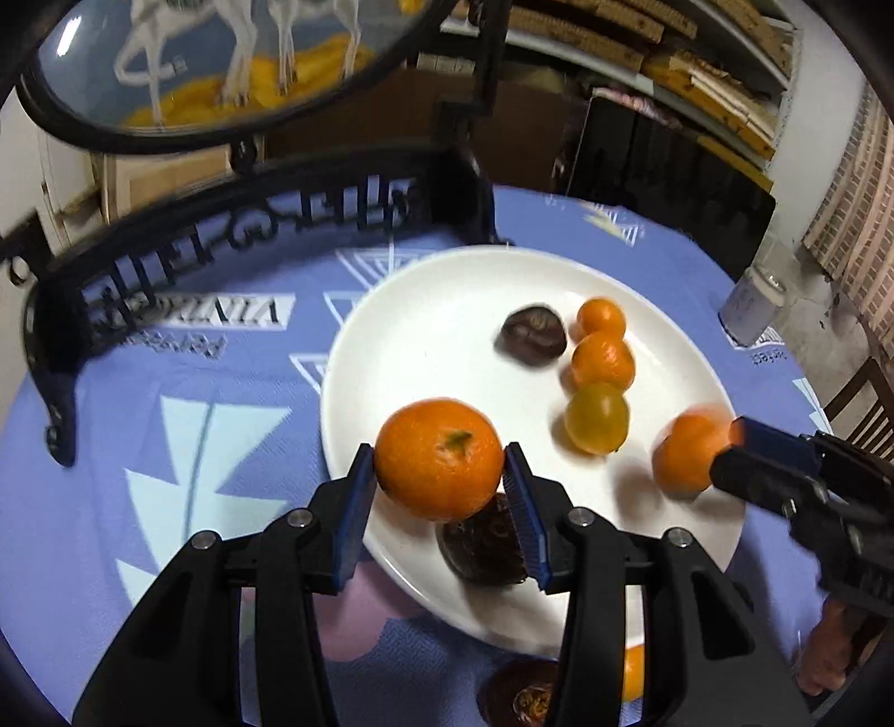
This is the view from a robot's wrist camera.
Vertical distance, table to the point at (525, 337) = 2.4 cm
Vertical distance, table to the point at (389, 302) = 3.0 cm
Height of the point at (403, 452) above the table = 6.1 cm
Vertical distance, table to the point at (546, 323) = 2.8 cm
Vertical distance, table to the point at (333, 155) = 8.8 cm
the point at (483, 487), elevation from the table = 5.7 cm
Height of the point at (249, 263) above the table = 0.0 cm
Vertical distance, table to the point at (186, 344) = 0.0 cm
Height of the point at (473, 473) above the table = 6.2 cm
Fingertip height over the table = 3.6 cm
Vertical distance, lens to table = 15.8 cm
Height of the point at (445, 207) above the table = 3.0 cm
